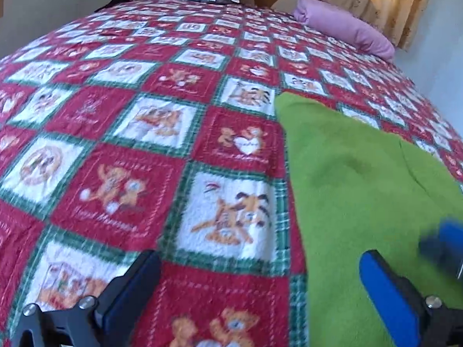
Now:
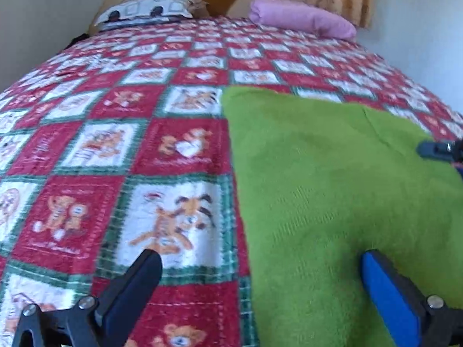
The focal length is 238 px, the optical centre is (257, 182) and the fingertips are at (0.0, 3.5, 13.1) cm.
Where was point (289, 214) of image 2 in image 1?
[336, 228]
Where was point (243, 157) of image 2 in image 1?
[300, 167]
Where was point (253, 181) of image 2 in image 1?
[307, 191]
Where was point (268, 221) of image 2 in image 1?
[319, 231]
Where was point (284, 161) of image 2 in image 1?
[333, 177]
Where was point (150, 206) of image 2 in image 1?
[211, 195]
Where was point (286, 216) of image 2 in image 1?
[333, 229]
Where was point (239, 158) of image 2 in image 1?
[296, 167]
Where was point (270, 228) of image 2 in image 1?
[320, 238]
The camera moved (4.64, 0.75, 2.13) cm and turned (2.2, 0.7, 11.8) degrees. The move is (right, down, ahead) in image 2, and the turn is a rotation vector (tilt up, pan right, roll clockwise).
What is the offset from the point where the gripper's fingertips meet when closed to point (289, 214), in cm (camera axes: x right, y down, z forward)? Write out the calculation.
Match in image 1: (336, 228)
Lens distortion: too large to triangulate
Depth by eye ≈ 13.1 cm
Right of the camera = (x - centre x) * depth / focal length = (289 - 257) * 13.1 / 238 = 1.8 cm
Down from the camera = (y - centre y) * depth / focal length = (214 - 182) * 13.1 / 238 = 1.8 cm
Offset = (right, down, depth) - fingertips = (1.8, 1.8, 13.1) - (0.0, 3.5, 13.1) = (1.8, -1.7, 0.0) cm
Would the fingertips close on that exact spot? maybe
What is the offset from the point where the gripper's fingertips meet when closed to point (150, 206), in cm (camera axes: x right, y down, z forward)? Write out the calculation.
Match in image 1: (211, 195)
Lens distortion: too large to triangulate
Depth by eye ≈ 16.9 cm
Right of the camera ≈ -8.3 cm
Down from the camera ≈ 1.8 cm
Offset = (right, down, depth) - fingertips = (-8.3, 1.8, 16.9) - (0.0, 3.5, 13.1) = (-8.3, -1.7, 3.8) cm
Would the fingertips close on that exact spot? no
